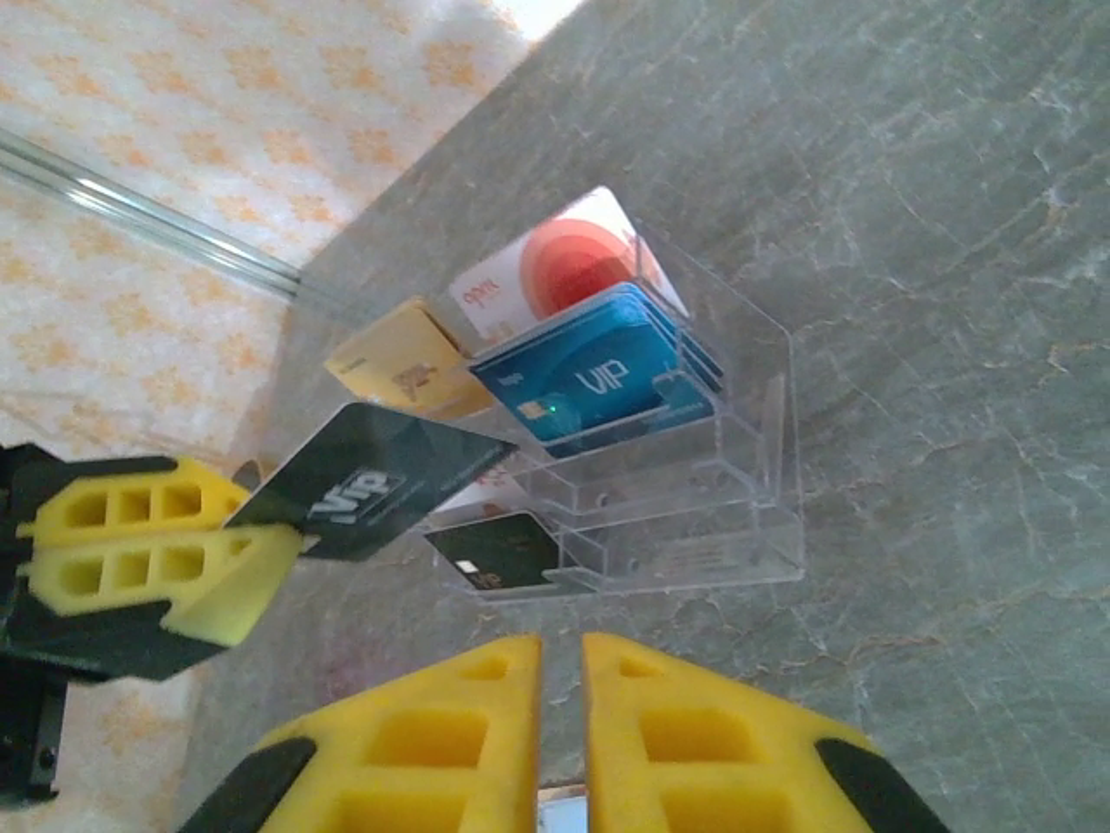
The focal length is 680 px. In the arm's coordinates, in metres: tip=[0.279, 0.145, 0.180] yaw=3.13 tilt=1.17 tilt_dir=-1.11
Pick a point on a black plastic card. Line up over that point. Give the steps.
Black plastic card: at (391, 481)
Where the gripper would land: (993, 727)
Error right in the picture ≈ -0.089 m
Error up in the picture ≈ 0.061 m
Picture right, in the arm's axes = (cos(yaw), sin(yaw)) = (cos(3.13), sin(3.13)) = (-1.000, 0.012)
Picture up, in the arm's axes = (-sin(yaw), cos(yaw)) = (-0.012, -1.000)
Move = error right × picture right + error up × picture up = -0.089 × (-1.000, 0.012) + 0.061 × (-0.012, -1.000) = (0.088, -0.062) m
New position = tip + move = (0.279, 0.145) + (0.088, -0.062) = (0.367, 0.083) m
Distance to move = √(0.088² + (-0.062)²) = 0.108 m
Lined up before moving (within 0.02 m)? 0.108 ≥ 0.02, so no
